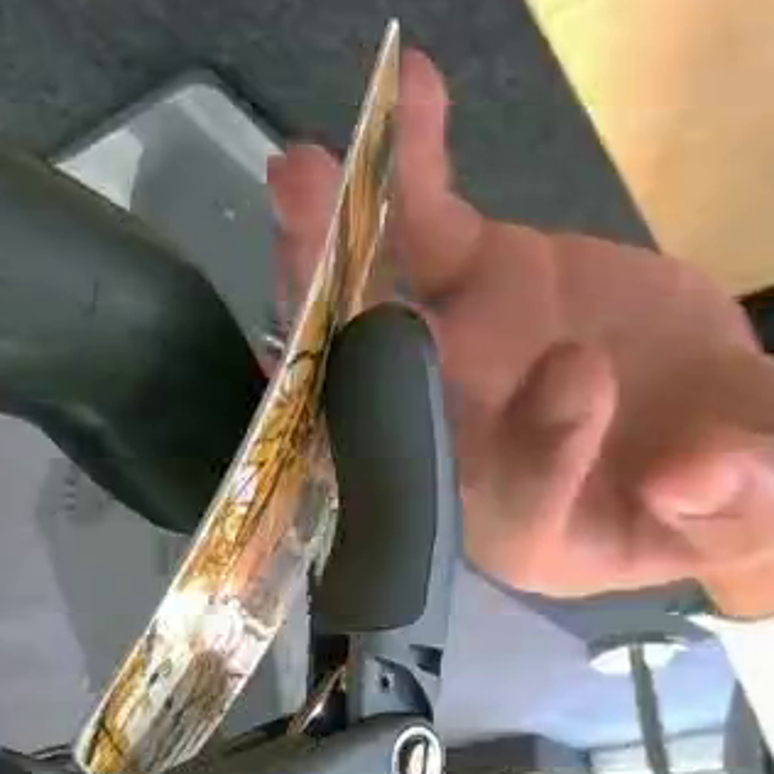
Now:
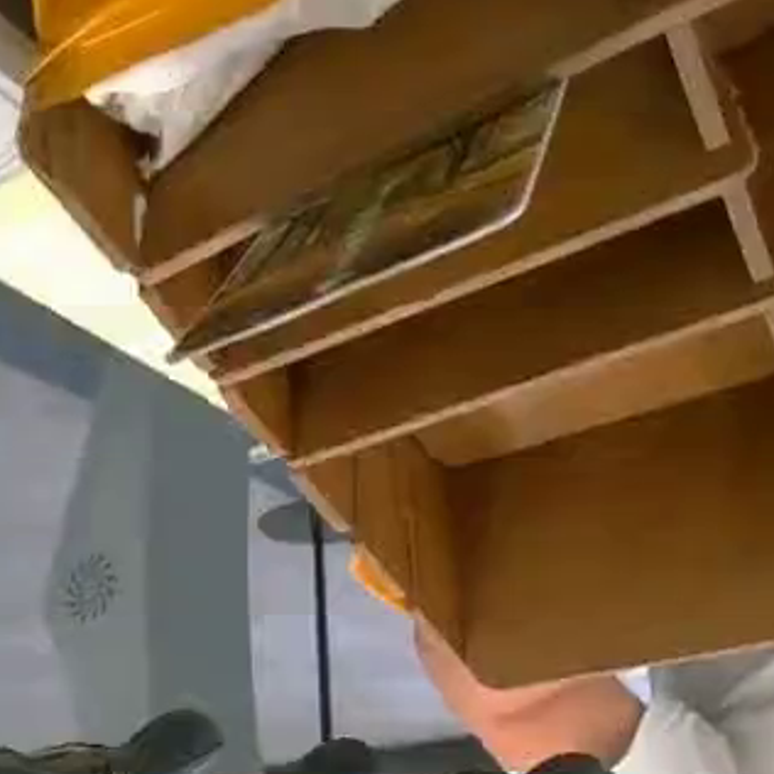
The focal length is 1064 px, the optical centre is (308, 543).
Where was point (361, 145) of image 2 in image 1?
out of view
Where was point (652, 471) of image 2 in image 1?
out of view
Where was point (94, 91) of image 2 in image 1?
out of view
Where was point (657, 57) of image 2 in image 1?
out of view
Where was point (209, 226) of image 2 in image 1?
out of view
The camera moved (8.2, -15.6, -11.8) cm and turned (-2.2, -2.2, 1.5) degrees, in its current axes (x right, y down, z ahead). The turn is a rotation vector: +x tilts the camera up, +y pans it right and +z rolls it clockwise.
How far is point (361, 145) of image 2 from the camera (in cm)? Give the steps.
Same point in image 1: out of view, so can't triangulate
Estimated depth ≈ 17.2 cm
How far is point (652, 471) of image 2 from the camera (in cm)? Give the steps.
Same point in image 1: out of view, so can't triangulate
Estimated depth ≈ 25.6 cm
